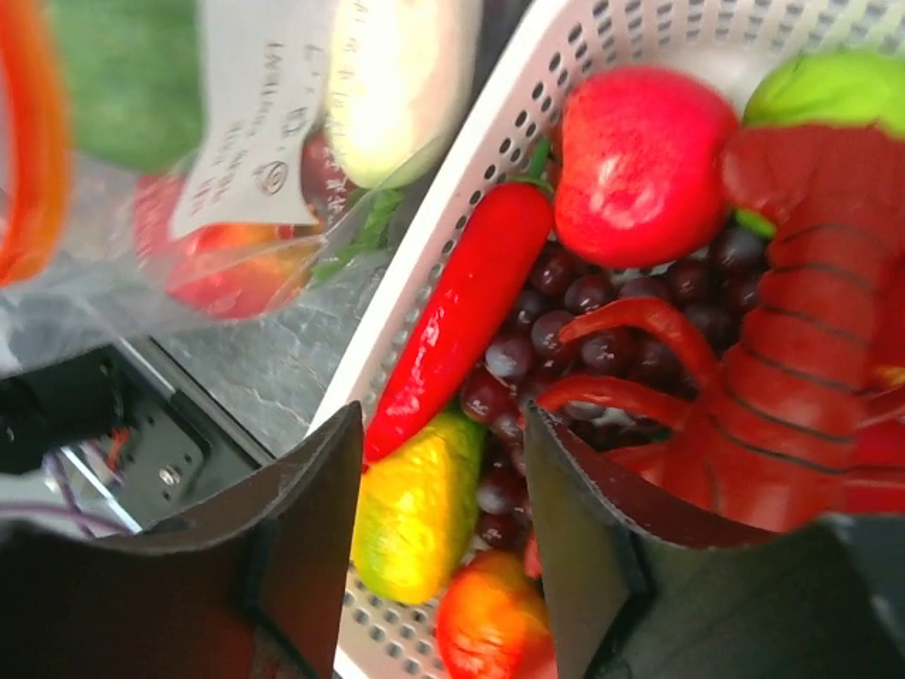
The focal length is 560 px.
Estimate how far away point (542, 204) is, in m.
0.218
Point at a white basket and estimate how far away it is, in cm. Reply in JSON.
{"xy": [724, 41], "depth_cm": 23.0}
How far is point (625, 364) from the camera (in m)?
0.214
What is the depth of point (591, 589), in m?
0.076
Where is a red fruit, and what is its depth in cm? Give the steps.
Pixel: (645, 128)
Edge pixels: (637, 266), (656, 66)
Span in pixels = sqrt((656 - 637)^2 + (266 - 66)^2) = 201 px
True span ≈ 7.2 cm
Distance = focal length * true span / span in pixels = 560 * 7.2 / 201 = 20.1 cm
